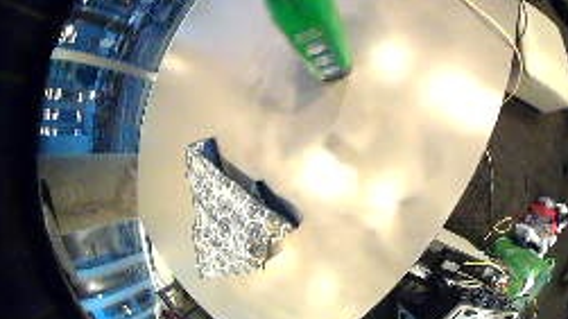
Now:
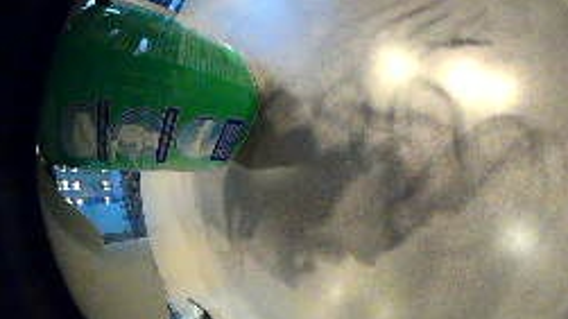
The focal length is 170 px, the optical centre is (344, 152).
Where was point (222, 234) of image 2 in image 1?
[289, 53]
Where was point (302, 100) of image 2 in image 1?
[344, 14]
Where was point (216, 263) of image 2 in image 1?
[272, 71]
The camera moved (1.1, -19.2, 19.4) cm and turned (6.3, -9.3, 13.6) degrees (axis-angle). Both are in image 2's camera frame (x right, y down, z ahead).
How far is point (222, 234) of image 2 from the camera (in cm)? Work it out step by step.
Match in image 1: (289, 53)
Lens distortion: too large to triangulate
Depth by eye ≈ 11.1 cm
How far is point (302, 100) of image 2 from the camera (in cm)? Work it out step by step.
Match in image 1: (344, 14)
Lens distortion: too large to triangulate
Depth by eye ≈ 8.9 cm
